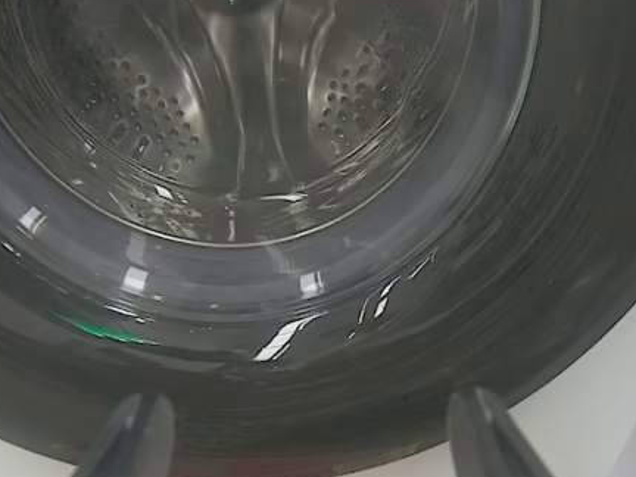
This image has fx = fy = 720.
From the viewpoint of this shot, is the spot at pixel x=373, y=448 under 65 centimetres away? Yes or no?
yes
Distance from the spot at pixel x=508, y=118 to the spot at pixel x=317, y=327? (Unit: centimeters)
15.0 centimetres
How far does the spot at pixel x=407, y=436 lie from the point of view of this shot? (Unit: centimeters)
39.6 centimetres
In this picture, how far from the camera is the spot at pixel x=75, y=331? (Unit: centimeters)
38.0 centimetres
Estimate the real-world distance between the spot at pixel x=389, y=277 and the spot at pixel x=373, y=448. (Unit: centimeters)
9.7 centimetres
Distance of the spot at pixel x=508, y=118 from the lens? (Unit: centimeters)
35.6 centimetres
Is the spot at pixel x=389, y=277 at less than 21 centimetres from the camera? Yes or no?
no
